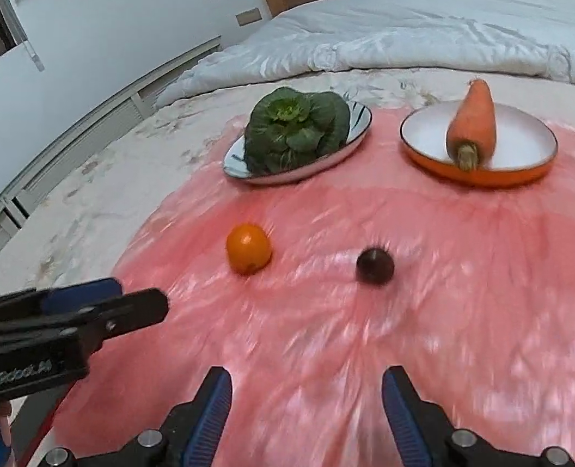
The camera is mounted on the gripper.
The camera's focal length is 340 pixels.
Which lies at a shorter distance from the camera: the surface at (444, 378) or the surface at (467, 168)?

the surface at (444, 378)

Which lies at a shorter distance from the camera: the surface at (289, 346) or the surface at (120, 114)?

the surface at (289, 346)

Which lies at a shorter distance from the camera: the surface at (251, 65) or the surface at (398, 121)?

the surface at (398, 121)

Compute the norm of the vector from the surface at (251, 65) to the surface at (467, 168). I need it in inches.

29.0 inches

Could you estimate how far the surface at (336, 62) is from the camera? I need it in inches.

25.7 inches

